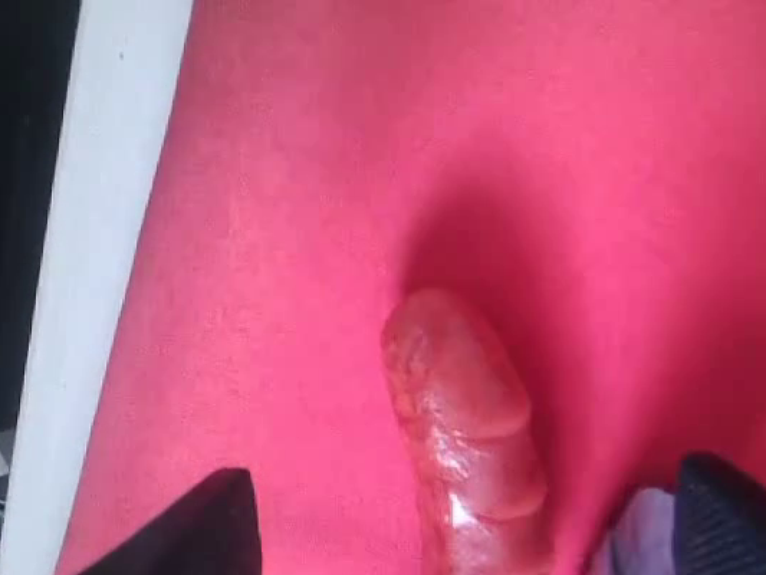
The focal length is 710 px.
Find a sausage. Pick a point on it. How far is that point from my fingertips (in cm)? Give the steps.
Where the fingertips would meet: pixel (463, 516), depth ≈ 12.0 cm
Sausage: pixel (464, 489), depth ≈ 13.8 cm
Ahead = object depth - fingertip depth = 13.8 - 12.0 = 1.8 cm
Right of the fingertips ≈ 0.0 cm
Down from the fingertips ≈ 0.0 cm
Straight-line distance = √(ahead² + right² + down²) = √(1.8² + 0.0² + 0.0²) = 1.8 cm
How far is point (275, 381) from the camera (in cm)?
16.3
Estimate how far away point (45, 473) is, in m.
0.18
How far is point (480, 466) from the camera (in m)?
0.14
